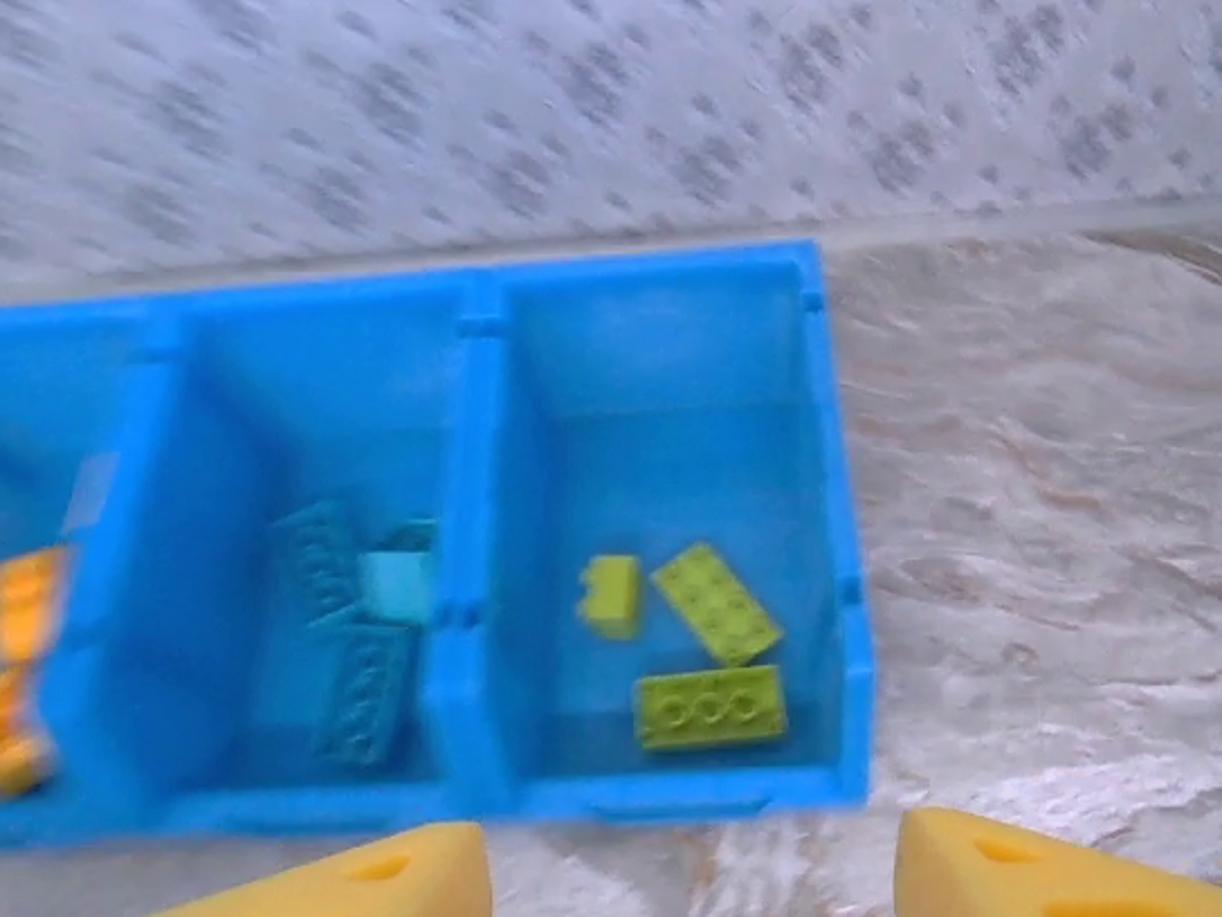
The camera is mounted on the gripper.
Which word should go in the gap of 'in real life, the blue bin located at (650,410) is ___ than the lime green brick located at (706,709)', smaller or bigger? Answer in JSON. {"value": "bigger"}
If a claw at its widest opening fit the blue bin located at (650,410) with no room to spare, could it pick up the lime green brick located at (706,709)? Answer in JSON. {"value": "yes"}
